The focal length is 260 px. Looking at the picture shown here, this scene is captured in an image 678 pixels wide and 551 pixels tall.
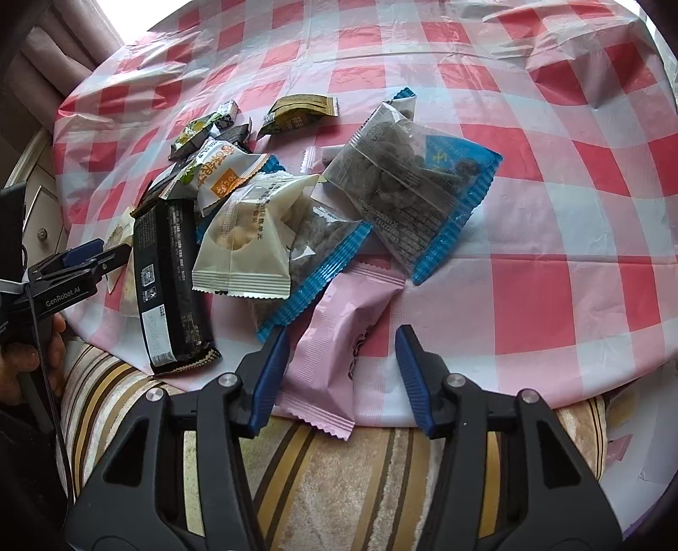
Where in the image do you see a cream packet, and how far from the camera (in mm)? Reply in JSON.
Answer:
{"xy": [250, 241], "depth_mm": 118}

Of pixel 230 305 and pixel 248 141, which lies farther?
pixel 248 141

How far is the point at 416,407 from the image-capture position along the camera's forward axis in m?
0.081

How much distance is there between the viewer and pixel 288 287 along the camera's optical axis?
11.1 cm

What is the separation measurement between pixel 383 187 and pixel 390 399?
102mm

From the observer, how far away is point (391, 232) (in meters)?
0.130

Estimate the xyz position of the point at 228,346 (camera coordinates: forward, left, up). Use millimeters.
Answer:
(140, 69, -50)

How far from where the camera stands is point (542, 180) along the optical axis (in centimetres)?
13.7

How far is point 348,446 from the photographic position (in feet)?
0.311

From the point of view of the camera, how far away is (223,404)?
6.4cm

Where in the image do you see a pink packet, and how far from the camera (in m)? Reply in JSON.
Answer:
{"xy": [339, 343], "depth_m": 0.107}

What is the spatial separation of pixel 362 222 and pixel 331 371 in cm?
7.5

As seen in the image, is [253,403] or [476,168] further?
[476,168]

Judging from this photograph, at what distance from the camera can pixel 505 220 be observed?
0.134m

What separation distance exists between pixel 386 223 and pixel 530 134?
157 mm

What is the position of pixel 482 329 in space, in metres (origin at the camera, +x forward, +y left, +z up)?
(0.116, -0.070, -0.034)

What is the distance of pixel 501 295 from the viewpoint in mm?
120

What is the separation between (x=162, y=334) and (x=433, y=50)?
1.212 feet

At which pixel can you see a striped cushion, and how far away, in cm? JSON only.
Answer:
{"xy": [339, 466], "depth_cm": 8.4}

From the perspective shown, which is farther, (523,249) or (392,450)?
(523,249)
